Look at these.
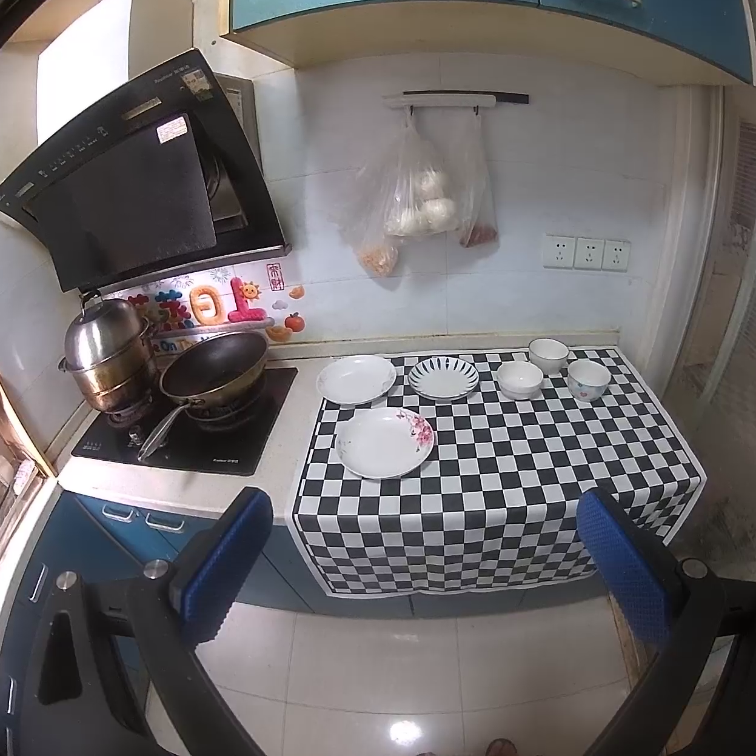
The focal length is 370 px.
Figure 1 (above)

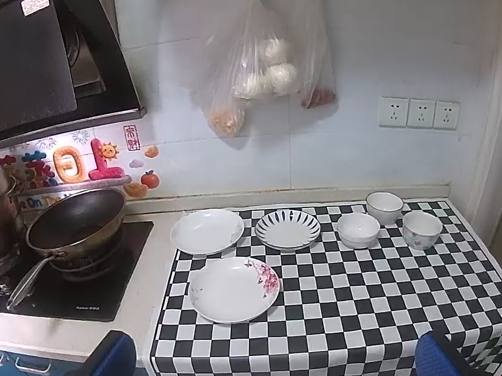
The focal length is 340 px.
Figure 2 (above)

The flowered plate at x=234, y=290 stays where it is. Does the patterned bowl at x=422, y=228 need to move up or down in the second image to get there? down
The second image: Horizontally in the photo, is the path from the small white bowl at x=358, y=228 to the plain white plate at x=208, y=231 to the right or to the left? left
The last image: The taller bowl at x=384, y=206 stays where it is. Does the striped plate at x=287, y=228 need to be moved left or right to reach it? right
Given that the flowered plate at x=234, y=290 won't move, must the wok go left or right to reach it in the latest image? right
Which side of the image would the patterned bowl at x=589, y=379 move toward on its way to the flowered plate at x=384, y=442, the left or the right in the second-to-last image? left
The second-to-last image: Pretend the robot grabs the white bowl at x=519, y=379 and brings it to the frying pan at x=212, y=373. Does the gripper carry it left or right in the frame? left
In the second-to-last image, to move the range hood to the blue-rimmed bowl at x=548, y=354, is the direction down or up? down
